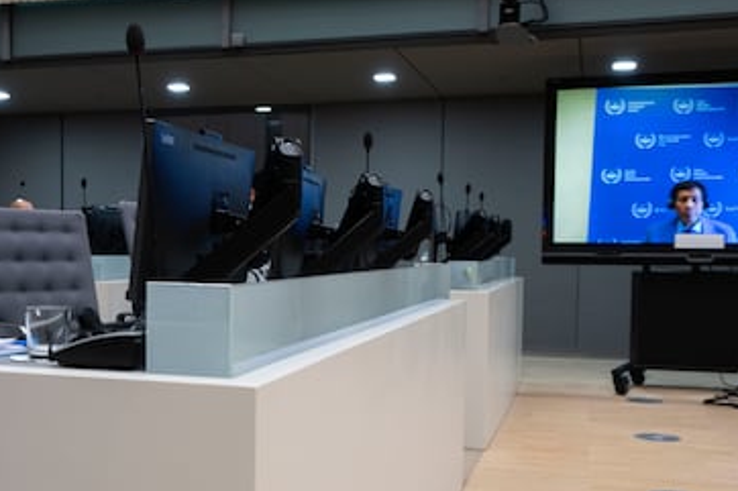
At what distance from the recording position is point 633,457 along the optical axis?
4.14m

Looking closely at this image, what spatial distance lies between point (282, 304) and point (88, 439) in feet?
1.51

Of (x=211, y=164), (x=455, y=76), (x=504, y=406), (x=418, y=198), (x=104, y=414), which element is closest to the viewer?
(x=104, y=414)

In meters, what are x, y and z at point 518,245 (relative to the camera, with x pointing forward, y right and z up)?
(8.23, 1.29, -0.01)

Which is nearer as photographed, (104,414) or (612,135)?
(104,414)

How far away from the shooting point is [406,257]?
355 cm

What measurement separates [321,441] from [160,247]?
0.42m

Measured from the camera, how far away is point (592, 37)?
593 centimetres

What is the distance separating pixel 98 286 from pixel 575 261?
2996 millimetres

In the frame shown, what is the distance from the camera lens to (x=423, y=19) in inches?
235

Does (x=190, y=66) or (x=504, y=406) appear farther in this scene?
(x=190, y=66)

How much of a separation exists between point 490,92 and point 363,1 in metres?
2.36

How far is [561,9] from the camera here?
5785mm

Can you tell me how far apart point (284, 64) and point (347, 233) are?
4.36 meters

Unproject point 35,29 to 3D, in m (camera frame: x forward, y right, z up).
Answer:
(6.54, -2.38, 1.55)

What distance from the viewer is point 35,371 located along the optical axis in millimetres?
1322

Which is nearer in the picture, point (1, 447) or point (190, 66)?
point (1, 447)

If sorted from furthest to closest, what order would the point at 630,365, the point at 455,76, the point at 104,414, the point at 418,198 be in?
the point at 455,76
the point at 630,365
the point at 418,198
the point at 104,414

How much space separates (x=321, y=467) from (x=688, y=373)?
19.8 feet

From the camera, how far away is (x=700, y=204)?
576cm

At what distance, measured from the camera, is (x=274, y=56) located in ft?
20.7

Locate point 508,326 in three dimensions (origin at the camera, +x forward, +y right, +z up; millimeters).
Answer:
(5365, 790, -468)

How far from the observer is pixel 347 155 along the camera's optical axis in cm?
851
